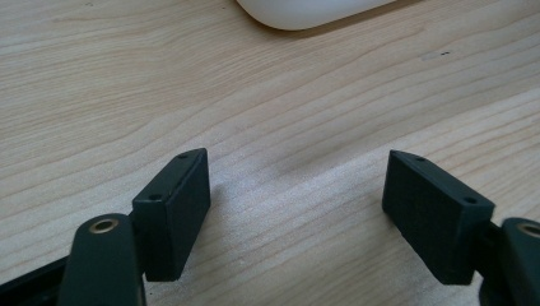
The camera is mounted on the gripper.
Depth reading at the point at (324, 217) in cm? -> 10
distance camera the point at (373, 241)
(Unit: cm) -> 10
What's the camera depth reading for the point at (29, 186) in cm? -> 11
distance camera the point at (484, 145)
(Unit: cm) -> 12
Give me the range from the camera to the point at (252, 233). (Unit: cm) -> 10
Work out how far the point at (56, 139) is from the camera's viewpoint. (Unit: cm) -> 12
